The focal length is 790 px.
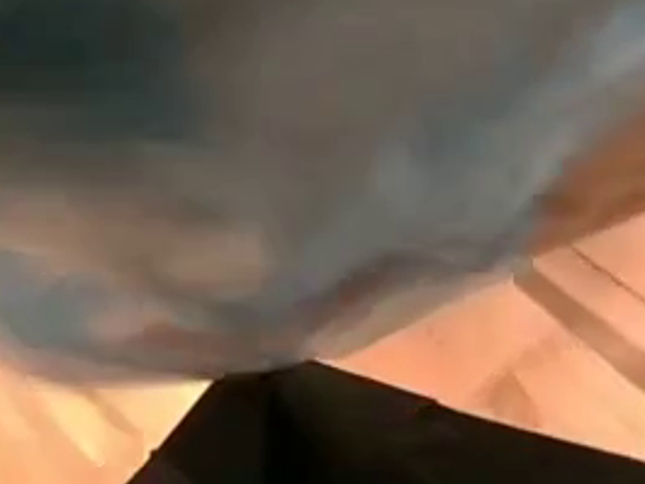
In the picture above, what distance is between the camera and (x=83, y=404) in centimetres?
25.0

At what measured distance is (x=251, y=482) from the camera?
6.8 cm

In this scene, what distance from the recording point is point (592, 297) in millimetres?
233

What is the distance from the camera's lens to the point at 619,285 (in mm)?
232

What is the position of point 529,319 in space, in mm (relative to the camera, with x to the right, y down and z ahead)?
(56, 22, 234)

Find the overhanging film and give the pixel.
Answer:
(132, 122)

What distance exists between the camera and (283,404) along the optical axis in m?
0.089

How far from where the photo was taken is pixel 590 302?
0.764 feet

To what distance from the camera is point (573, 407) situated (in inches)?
8.97

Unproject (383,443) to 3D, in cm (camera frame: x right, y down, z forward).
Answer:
(0.5, 1.9, 7.5)

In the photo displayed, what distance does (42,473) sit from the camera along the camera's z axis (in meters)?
0.248
